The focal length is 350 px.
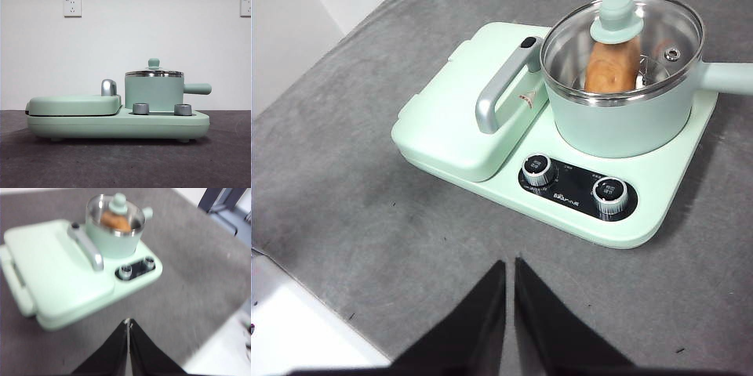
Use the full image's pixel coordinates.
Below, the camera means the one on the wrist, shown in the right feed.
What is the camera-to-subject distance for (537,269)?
0.401 metres

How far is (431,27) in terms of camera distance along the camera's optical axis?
2.567ft

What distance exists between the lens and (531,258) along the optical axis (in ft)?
1.346

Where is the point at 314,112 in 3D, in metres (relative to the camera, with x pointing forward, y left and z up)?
(0.719, 0.392, 0.149)

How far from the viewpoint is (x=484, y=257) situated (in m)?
0.428

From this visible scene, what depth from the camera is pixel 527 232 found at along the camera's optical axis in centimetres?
43.1

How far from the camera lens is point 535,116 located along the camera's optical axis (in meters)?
0.454

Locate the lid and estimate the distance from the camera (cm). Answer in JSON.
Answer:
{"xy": [621, 48], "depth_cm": 35.1}

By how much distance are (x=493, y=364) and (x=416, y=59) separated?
2.367ft

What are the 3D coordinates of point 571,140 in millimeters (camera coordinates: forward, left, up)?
(408, -73, 54)

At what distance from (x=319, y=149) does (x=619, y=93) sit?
1.810ft

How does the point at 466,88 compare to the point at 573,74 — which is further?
the point at 466,88

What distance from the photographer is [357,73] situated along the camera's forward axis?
75.9cm

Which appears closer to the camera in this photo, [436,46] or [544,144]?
[544,144]

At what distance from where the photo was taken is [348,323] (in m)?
0.429

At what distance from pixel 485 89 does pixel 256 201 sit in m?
0.476

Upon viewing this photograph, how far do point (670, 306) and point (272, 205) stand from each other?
609mm

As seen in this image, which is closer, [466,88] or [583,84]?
[583,84]
